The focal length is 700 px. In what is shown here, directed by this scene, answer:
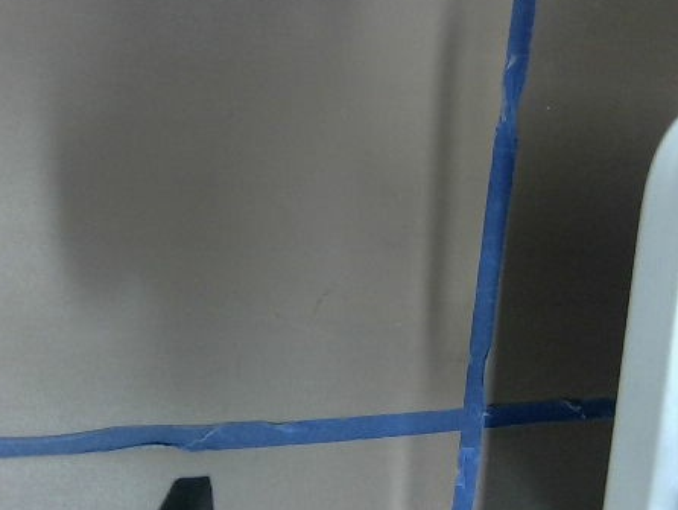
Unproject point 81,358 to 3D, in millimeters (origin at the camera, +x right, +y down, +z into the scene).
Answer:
(-89, 36, 249)

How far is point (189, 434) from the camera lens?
26.6 cm

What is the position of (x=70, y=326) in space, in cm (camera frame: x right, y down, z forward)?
(-9.1, 2.4, 24.6)

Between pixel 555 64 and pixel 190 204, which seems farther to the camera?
pixel 555 64

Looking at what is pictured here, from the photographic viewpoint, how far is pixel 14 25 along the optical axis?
0.722 feet

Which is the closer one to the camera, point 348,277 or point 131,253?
point 131,253

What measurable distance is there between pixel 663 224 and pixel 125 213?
0.17 meters

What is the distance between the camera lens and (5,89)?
0.22 meters

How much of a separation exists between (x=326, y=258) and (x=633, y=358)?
134 mm

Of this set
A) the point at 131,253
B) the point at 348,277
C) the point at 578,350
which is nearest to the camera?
the point at 131,253

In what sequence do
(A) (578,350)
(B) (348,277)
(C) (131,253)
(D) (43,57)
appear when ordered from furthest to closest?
(A) (578,350) → (B) (348,277) → (C) (131,253) → (D) (43,57)

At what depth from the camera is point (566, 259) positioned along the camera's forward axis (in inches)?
11.67

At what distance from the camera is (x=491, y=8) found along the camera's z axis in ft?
0.86

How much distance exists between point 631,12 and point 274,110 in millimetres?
153

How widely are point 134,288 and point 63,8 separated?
94mm

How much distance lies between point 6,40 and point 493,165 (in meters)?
0.18

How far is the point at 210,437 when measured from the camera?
26.9 cm

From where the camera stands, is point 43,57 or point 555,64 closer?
point 43,57

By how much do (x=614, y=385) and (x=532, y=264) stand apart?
0.08 meters

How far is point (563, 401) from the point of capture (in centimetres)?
31.2

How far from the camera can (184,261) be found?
25.2 cm

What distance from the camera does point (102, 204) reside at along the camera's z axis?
0.24 meters

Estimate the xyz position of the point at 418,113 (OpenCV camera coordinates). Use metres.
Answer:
(0.030, -0.053, 0.264)
